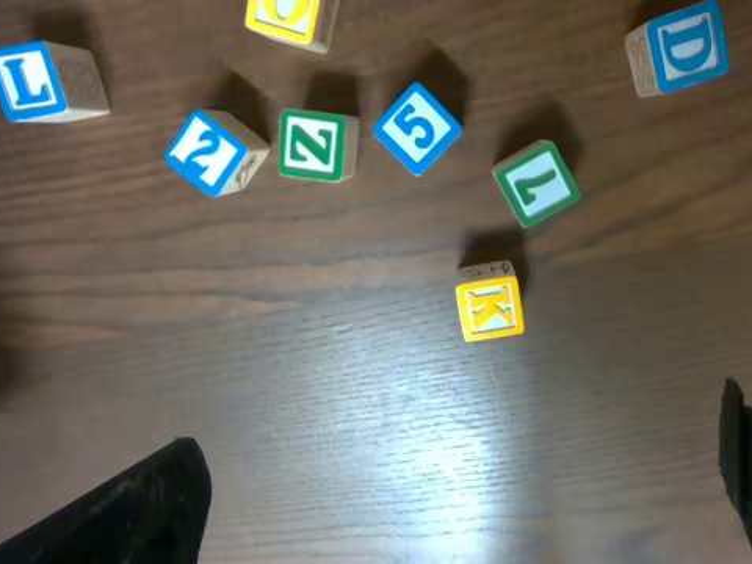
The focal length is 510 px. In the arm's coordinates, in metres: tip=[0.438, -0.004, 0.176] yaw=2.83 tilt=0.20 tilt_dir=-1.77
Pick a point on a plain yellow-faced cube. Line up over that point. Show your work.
Plain yellow-faced cube: pixel (489, 300)
Spot straight below the gripper: (457, 271)
Gap right in the image ≈ 0.016 m
Gap up in the image ≈ -0.011 m
Image right, in the arm's axes = (cos(yaw), sin(yaw)) = (cos(2.83), sin(2.83)) = (-0.952, 0.307)
Image up, in the arm's axes = (-sin(yaw), cos(yaw)) = (-0.307, -0.952)
Move = gap right × image right + gap up × image up = 0.016 × (-0.952, 0.307) + (-0.011) × (-0.307, -0.952) = (-0.012, 0.015) m
Target = tip + move = (0.438, -0.004) + (-0.012, 0.015) = (0.426, 0.011) m
Length of the move = √((-0.012)² + 0.015²) = 0.019 m
Already lined up (within 0.02 m)? 0.019 < 0.02, so yes
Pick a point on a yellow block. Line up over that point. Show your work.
Yellow block: pixel (290, 25)
Spot straight below the gripper: (457, 271)
Gap right in the image ≈ -0.071 m
Gap up in the image ≈ 0.112 m
Image right, in the arm's axes = (cos(yaw), sin(yaw)) = (cos(2.83), sin(2.83)) = (-0.952, 0.307)
Image up, in the arm's axes = (-sin(yaw), cos(yaw)) = (-0.307, -0.952)
Move = gap right × image right + gap up × image up = -0.071 × (-0.952, 0.307) + 0.112 × (-0.307, -0.952) = (0.033, -0.128) m
Target = tip + move = (0.438, -0.004) + (0.033, -0.128) = (0.471, -0.132) m
Length of the move = √(0.033² + (-0.128)²) = 0.132 m
Already lined up (within 0.02 m)? 0.132 ≥ 0.02, so no
